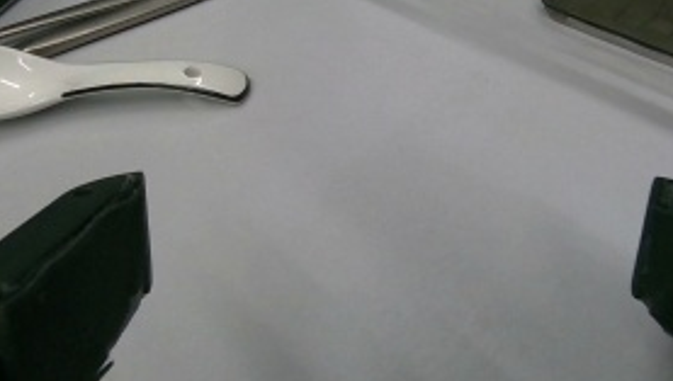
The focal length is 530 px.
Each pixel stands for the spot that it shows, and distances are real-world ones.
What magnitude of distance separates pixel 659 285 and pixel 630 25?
0.454 ft

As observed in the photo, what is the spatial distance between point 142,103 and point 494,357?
0.154 meters

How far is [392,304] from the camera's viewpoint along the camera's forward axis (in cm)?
14.1

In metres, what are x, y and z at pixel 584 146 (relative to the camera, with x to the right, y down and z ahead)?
(0.078, -0.014, 0.166)

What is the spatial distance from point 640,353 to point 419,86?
0.356ft

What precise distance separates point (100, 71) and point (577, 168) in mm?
171

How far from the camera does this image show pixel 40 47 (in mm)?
224

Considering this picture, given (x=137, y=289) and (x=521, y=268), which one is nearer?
(x=137, y=289)

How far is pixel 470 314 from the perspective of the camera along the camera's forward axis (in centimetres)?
13.7

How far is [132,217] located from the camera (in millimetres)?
79

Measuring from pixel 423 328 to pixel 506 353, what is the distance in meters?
0.020

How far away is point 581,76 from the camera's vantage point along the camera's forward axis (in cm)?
18.4

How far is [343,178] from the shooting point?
0.169 meters

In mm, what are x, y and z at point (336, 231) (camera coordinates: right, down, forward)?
(0, 12, 157)

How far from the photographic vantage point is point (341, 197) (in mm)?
164

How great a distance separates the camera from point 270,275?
150 mm

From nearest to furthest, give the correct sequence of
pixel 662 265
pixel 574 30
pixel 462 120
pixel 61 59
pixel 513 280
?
1. pixel 662 265
2. pixel 513 280
3. pixel 462 120
4. pixel 574 30
5. pixel 61 59

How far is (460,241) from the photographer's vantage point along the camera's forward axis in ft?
0.493

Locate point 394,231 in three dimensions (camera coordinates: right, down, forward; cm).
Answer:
(1.7, 1.2, 15.5)

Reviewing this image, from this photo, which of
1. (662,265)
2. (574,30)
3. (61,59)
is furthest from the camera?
(61,59)

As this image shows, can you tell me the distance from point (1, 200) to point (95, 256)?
138 mm

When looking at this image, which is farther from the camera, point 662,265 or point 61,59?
point 61,59

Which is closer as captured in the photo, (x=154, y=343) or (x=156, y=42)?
(x=154, y=343)
